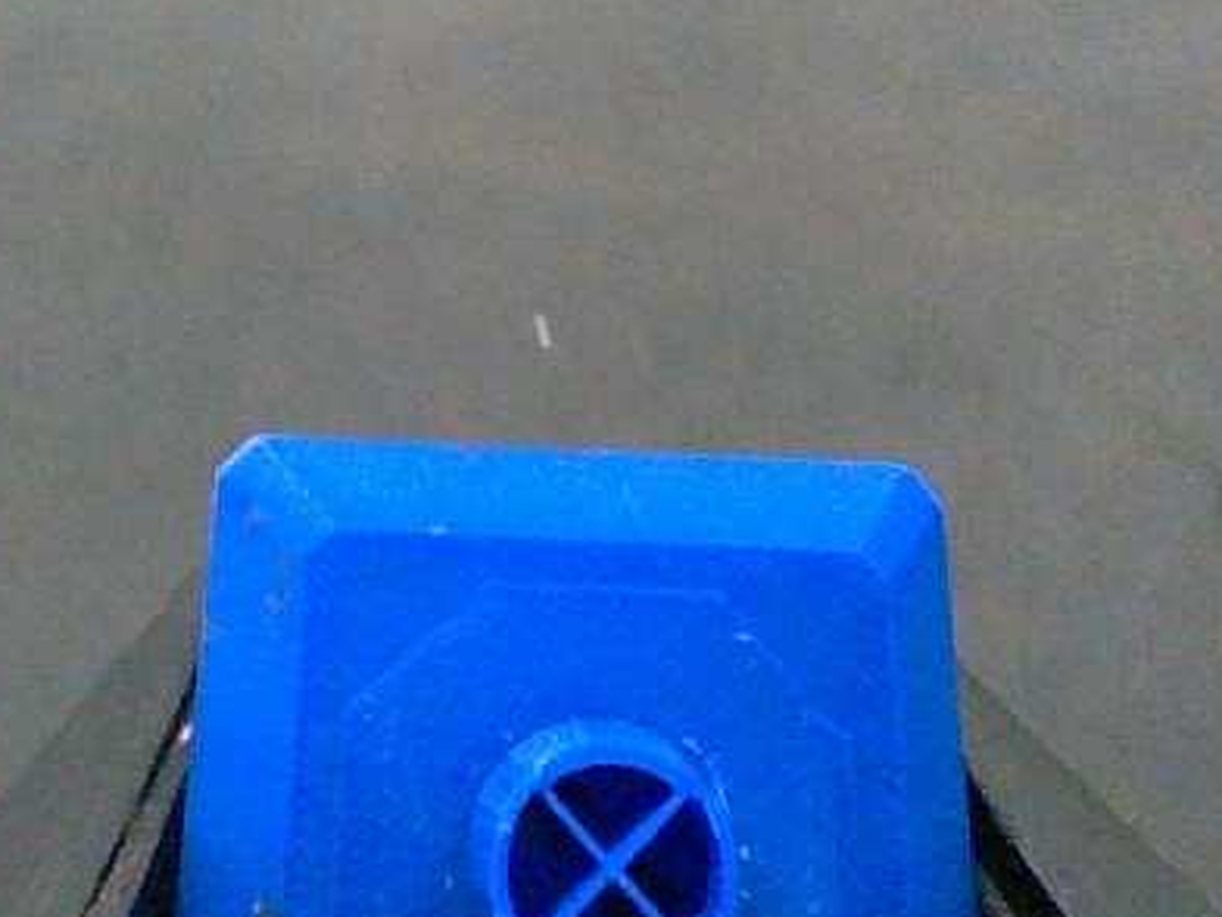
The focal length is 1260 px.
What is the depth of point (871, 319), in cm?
40.9
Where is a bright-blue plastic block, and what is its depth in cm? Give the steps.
Position in the image: (572, 731)
Edge pixels: (197, 725), (958, 725)
Span in the image = 958 - 197 = 761 px
Physical span ≈ 4.3 cm
Depth = focal length · physical span / span in the image = 1260 · 4.3 / 761 = 7.1 cm
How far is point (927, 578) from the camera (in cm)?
7.3
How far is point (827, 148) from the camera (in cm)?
47.6
